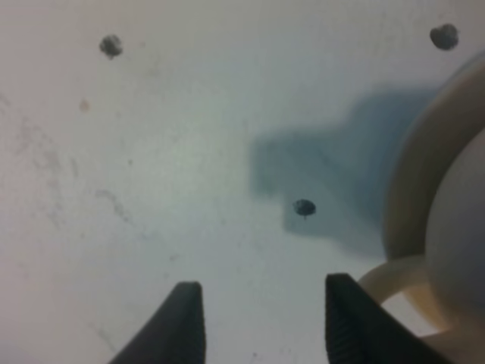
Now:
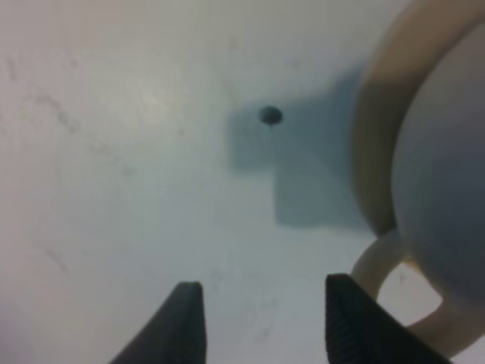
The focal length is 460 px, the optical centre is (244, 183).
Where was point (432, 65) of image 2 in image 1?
[455, 163]
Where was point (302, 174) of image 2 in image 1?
[338, 259]
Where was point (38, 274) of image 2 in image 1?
[88, 353]
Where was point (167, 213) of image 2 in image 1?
[210, 295]
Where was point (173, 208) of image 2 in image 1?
[216, 291]
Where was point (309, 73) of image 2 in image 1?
[341, 169]
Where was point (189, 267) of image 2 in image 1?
[230, 348]
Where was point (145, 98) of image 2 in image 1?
[192, 191]
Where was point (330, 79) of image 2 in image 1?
[361, 174]
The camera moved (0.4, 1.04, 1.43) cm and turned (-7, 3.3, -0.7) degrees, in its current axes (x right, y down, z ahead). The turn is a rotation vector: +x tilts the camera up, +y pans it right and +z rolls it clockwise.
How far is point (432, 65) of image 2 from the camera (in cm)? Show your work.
Same point in image 1: (455, 163)
Lens distortion: small
Without the rotation = (455, 163) rotated by (7, -3.3, 0.7) degrees = (427, 110)
Parallax in y = 110 - 65 = 45 px
Pixels from centre = 110 - 183 = -73 px
Depth = (focal length * move down - pixels from centre * move ahead) / parallax = (460 * 1.04 - (-73) * 1.43) / 45 = (478.4 - (-104.39)) / 45 = 582.79 / 45 = 13.0 cm
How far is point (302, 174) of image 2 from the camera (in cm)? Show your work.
Same point in image 1: (338, 259)
Lens distortion: small
Without the rotation = (338, 259) rotated by (7, -3.3, 0.7) degrees = (309, 203)
Parallax in y = 203 - 174 = 29 px
Pixels from centre = 203 - 183 = 20 px
Depth = (focal length * move down - pixels from centre * move ahead) / parallax = (460 * 1.04 - 20 * 1.43) / 29 = (478.4 - 28.6) / 29 = 449.8 / 29 = 15.5 cm
